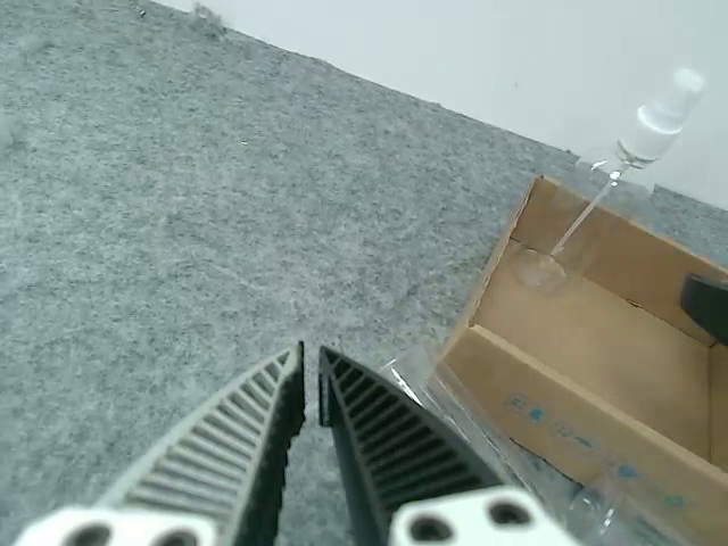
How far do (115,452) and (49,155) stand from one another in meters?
0.221

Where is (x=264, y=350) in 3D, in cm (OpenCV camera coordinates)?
(-5.4, 4.0, 28.2)

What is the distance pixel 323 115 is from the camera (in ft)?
1.456

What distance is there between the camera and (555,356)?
34.8 cm

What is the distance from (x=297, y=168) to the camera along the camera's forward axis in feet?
1.289

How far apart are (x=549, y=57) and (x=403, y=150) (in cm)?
17.2

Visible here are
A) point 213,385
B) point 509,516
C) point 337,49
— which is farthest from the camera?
point 337,49

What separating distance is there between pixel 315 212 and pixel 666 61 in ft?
1.128

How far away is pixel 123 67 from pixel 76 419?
313mm

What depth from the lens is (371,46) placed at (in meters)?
0.513

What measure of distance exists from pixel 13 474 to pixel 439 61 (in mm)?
473

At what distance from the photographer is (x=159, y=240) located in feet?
1.038

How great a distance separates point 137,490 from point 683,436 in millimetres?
348

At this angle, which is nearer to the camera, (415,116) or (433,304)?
(433,304)

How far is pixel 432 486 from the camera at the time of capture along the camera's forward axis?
86mm

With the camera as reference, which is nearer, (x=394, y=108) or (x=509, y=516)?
(x=509, y=516)

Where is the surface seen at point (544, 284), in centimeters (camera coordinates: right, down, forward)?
(13.3, 0.5, 37.5)

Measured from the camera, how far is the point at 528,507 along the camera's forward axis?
77 mm

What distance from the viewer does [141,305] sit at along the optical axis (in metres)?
0.283

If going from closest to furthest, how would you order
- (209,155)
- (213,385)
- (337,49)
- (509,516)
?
(509,516), (213,385), (209,155), (337,49)

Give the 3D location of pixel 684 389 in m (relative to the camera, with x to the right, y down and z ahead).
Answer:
(0.220, 0.077, 0.352)

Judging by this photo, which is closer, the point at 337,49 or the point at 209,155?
the point at 209,155

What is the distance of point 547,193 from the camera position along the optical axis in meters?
0.358
